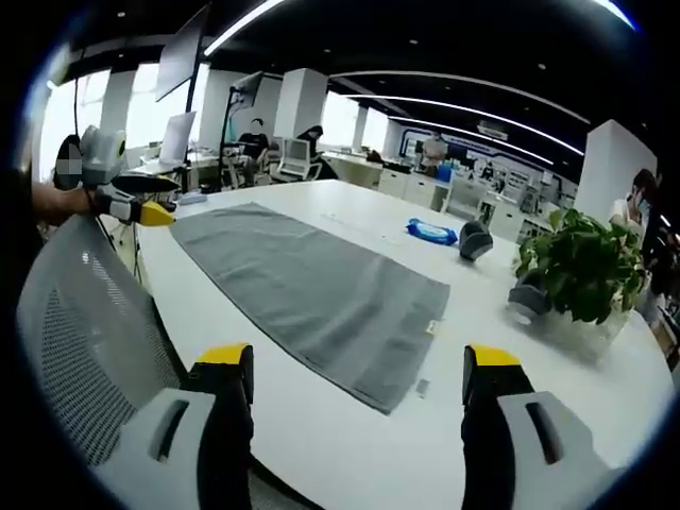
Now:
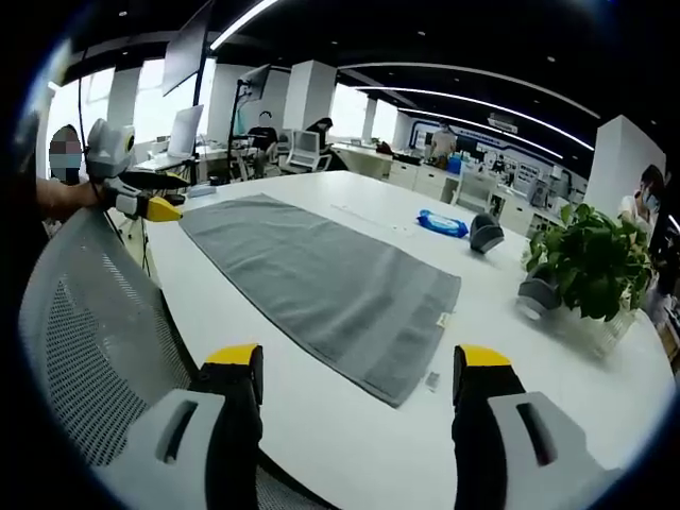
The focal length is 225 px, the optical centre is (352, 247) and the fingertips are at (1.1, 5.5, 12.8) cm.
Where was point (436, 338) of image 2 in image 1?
[425, 345]
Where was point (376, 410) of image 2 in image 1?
[366, 417]
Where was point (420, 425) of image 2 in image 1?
[412, 431]
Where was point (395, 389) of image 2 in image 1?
[385, 396]
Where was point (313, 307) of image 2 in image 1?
[303, 316]
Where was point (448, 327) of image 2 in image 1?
[438, 335]
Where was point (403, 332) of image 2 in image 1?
[392, 339]
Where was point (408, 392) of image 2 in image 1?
[398, 399]
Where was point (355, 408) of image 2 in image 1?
[345, 415]
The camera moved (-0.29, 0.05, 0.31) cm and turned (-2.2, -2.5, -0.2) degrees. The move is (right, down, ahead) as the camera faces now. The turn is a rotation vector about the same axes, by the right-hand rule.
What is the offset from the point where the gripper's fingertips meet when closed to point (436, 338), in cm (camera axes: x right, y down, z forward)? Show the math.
In image 1: (425, 345)
Lens distortion: too large to triangulate
Depth by eye ≈ 30.1 cm
Right of the camera ≈ 12.6 cm
Down from the camera ≈ 13.7 cm
Offset = (right, down, depth) − fingertips = (12.6, 13.7, 30.1) − (1.1, 5.5, 12.8) = (11.5, 8.2, 17.3) cm
Between the fingers? no
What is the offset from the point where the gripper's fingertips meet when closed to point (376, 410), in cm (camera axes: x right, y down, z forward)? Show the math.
In image 1: (366, 417)
Lens distortion: too large to triangulate
Depth by eye ≈ 19.5 cm
Right of the camera ≈ 2.6 cm
Down from the camera ≈ 17.7 cm
Offset = (right, down, depth) − fingertips = (2.6, 17.7, 19.5) − (1.1, 5.5, 12.8) = (1.5, 12.2, 6.7) cm
Between the fingers? no
